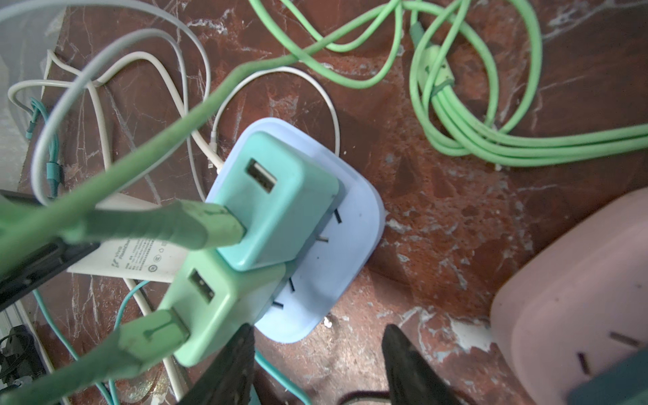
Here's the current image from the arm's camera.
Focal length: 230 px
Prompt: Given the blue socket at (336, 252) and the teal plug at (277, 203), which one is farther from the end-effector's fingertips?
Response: The teal plug

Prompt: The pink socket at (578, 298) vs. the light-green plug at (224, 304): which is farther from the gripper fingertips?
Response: The pink socket

